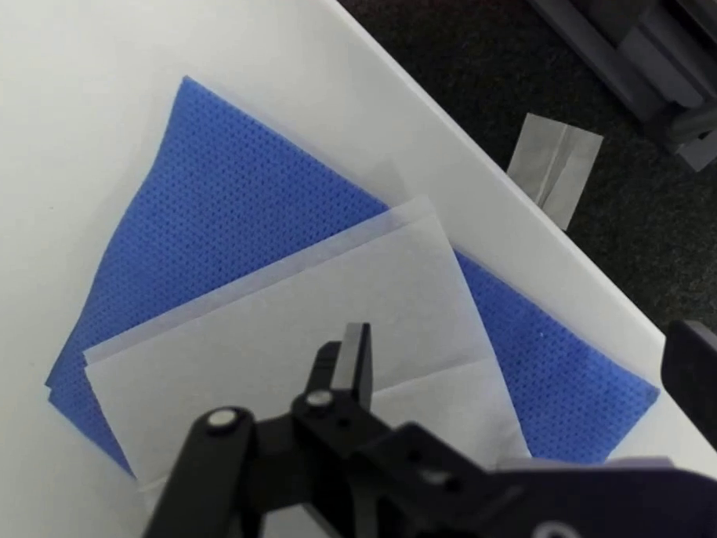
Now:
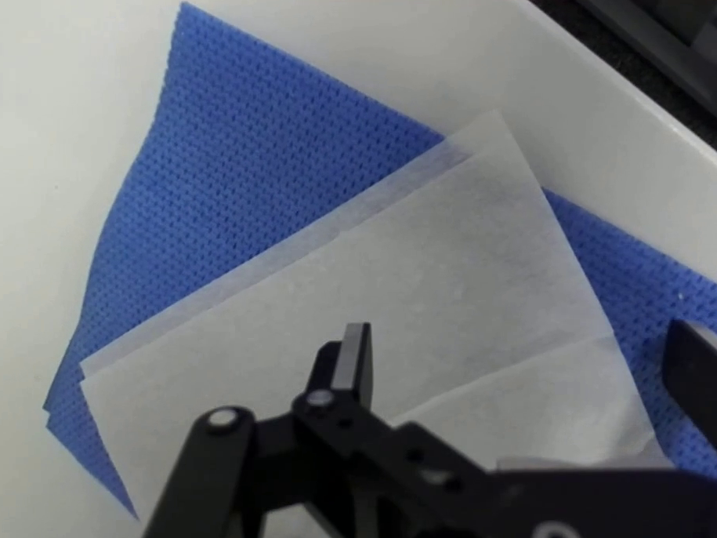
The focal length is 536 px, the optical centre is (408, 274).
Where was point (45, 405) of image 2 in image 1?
[47, 383]
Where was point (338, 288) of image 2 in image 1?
[303, 310]
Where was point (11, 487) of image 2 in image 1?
[13, 447]
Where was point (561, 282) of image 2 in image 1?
[464, 319]
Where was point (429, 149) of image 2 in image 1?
[376, 215]
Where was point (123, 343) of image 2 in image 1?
[123, 340]
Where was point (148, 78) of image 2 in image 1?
[147, 125]
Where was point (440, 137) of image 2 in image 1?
[385, 207]
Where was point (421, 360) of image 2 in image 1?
hidden
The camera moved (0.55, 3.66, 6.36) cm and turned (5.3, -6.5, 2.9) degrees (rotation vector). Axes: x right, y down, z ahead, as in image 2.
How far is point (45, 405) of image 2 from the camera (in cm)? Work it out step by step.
In image 1: (47, 383)
Lens distortion: small
Without the rotation = (47, 383) rotated by (-5.3, 6.5, -2.9) degrees = (129, 443)
Parallax in x = 129 - 45 = 84 px
Pixels from centre = 129 - 408 = -279 px
Depth = (focal length × move right - pixels from centre × move ahead) / parallax = (536 × 0.55 - (-279) × 6.36) / 84 = (294.8 - (-1774.44)) / 84 = 2069.24 / 84 = 24.6 cm
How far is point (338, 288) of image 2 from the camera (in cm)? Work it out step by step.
In image 1: (303, 310)
Lens distortion: small
Without the rotation = (303, 310) rotated by (-5.3, 6.5, -2.9) degrees = (367, 363)
Parallax in y = 363 - 288 = 75 px
Pixels from centre = 363 - 274 = 89 px
Depth = (focal length × move down - pixels from centre × move ahead) / parallax = (536 × 3.66 - 89 × 6.36) / 75 = (1961.76 - 566.04) / 75 = 1395.72 / 75 = 18.6 cm
